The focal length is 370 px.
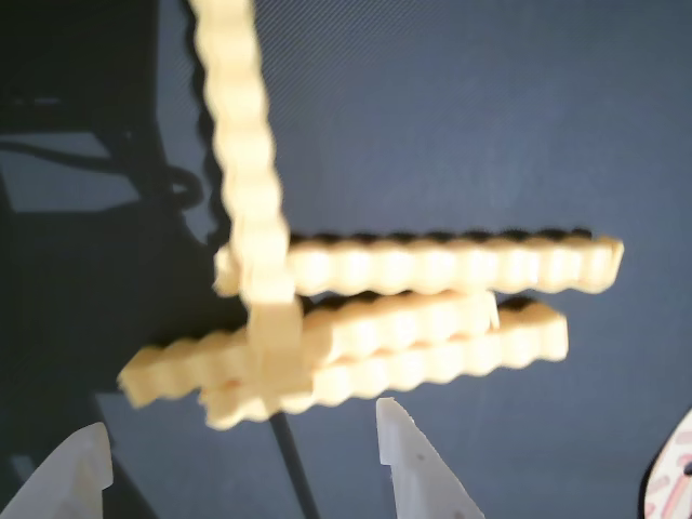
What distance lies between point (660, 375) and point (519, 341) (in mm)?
66

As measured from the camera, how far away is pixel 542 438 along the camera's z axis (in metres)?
0.128

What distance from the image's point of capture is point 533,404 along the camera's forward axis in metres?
0.124

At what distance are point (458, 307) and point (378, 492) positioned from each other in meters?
0.077

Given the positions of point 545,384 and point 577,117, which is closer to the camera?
point 577,117

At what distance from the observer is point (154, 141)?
0.094m

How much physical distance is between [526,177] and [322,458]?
106 mm

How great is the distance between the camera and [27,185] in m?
0.096

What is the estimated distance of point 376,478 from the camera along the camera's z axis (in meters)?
0.131

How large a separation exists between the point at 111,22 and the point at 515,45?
0.095 m

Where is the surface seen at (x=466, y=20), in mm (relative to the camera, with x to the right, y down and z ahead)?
(35, -62, 88)

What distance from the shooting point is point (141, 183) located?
97 mm

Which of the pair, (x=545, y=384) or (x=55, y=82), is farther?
(x=545, y=384)

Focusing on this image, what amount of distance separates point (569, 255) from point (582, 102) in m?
0.039

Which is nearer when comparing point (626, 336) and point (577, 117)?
point (577, 117)

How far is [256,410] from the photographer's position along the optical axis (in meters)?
0.106

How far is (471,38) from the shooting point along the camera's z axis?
89 millimetres

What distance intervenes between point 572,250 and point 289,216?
73 millimetres

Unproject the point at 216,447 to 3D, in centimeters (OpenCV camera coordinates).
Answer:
(-3.2, 5.4, 12.3)

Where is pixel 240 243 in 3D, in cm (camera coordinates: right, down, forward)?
(-1.7, -0.9, 8.5)

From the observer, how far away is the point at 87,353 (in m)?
0.111
